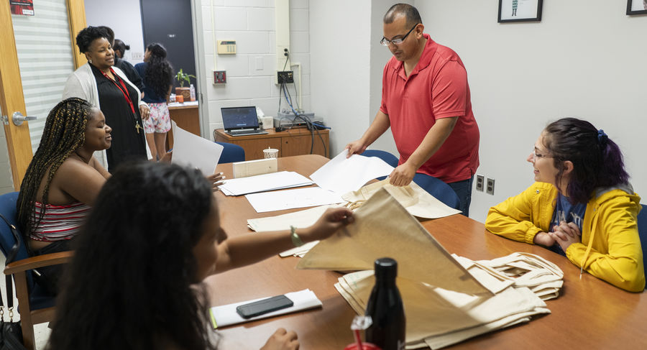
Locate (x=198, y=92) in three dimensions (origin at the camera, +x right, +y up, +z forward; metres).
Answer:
(-1.18, 0.78, 4.44)

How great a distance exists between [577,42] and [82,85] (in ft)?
9.60

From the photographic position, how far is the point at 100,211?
73 centimetres

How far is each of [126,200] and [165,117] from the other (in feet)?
13.9

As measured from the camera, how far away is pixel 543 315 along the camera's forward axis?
109 cm

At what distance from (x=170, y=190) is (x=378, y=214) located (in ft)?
1.37

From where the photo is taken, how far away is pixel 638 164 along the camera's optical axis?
2488 mm

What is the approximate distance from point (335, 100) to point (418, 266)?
3439 millimetres

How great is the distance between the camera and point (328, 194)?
207 cm

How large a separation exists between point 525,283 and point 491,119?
7.51 ft

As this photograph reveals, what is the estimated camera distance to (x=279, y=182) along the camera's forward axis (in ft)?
7.45

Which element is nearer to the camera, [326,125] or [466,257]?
[466,257]

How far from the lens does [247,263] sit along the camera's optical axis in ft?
3.65

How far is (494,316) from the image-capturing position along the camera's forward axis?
104 centimetres

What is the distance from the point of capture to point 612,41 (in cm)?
249

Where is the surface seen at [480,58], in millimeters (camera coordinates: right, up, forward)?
(1092, 810, 3270)

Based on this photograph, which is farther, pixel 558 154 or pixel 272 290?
pixel 558 154

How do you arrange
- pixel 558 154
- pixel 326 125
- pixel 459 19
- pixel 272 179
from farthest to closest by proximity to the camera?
pixel 326 125 > pixel 459 19 > pixel 272 179 > pixel 558 154

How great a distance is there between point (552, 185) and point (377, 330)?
3.54 ft

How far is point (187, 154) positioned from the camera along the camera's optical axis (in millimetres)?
2076

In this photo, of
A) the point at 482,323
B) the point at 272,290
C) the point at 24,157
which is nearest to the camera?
the point at 482,323

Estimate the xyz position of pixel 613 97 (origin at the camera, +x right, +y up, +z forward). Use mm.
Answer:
(1557, 417, 2523)

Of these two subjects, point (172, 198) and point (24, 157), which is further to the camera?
point (24, 157)
